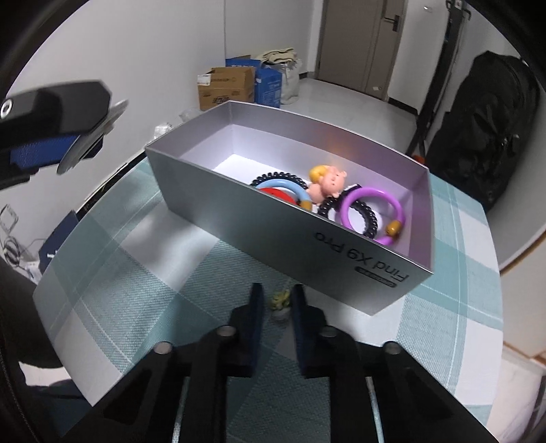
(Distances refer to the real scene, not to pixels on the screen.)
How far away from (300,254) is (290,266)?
0.018 meters

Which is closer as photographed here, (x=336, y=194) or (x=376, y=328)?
(x=376, y=328)

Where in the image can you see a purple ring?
[369,198]

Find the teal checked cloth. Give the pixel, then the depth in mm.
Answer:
(444, 307), 121 mm

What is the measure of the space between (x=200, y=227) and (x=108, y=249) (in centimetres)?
8.7

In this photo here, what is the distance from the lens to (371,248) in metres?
0.078

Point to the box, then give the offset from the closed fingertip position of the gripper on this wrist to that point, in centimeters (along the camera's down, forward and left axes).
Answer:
(307, 245), offset (-3.2, -3.0, -1.3)

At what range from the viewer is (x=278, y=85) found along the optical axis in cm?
107.3

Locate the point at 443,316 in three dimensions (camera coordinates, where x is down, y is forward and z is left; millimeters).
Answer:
(63, 117, -128)

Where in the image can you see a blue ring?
(290, 187)

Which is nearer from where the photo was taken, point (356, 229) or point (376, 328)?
point (376, 328)

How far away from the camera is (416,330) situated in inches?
4.43

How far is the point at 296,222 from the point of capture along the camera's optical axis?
90 mm

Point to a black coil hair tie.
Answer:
(272, 176)

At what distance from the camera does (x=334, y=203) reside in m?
0.163

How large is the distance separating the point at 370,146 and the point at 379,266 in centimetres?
9.8

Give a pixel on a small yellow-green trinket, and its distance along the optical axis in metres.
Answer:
(280, 300), 0.119 metres

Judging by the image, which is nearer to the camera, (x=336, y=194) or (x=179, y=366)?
(x=179, y=366)

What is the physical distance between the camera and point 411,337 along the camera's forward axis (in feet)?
0.361

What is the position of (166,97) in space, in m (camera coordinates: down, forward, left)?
(-0.673, 0.744, 0.542)

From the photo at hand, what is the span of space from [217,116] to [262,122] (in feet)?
0.133

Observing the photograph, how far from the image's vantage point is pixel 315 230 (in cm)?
8.8

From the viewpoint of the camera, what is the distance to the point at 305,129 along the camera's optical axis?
15.3 cm
